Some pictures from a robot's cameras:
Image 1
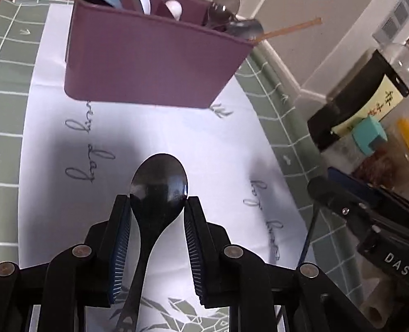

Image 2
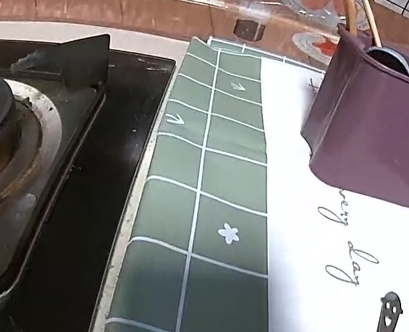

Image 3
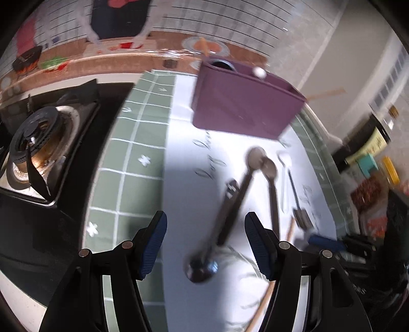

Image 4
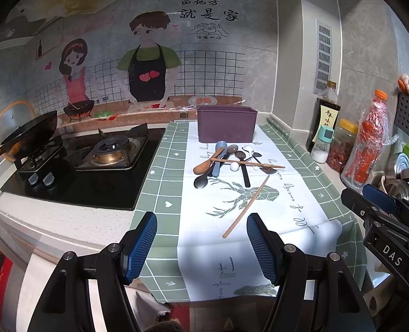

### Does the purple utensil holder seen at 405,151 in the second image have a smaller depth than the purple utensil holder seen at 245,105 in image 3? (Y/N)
N

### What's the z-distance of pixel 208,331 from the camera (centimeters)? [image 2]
17.1 cm

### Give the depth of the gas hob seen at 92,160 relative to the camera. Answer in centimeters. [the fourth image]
41.5 cm

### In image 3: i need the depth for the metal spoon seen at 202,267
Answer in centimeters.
14.0 cm

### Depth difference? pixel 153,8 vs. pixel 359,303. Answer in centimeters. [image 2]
20.3 cm

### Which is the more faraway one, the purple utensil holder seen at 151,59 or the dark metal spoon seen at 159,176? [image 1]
the purple utensil holder

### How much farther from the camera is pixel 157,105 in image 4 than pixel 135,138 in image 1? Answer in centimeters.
41.8 cm

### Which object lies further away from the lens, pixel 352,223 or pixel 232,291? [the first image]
pixel 352,223

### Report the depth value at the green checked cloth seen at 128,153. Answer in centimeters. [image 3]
18.4 cm

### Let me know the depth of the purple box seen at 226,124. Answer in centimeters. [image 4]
49.4 cm

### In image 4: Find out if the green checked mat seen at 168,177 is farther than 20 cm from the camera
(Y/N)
Y

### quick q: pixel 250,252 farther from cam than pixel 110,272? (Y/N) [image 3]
Y

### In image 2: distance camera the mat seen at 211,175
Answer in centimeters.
25.4 cm

